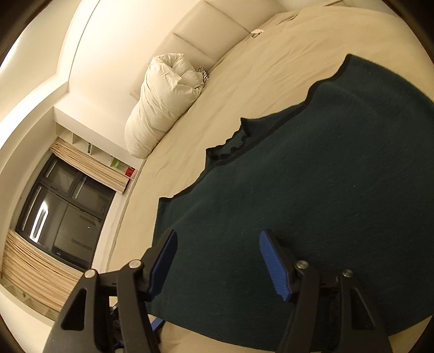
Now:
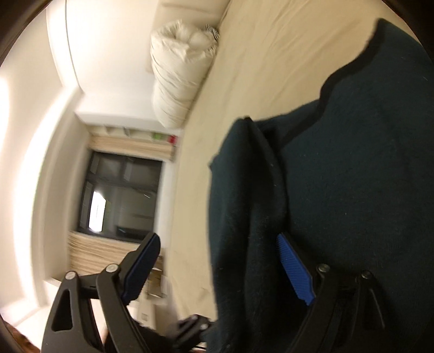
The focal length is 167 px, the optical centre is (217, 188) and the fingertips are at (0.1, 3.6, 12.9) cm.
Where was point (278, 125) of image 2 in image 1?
[270, 121]
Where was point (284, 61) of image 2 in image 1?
[277, 87]
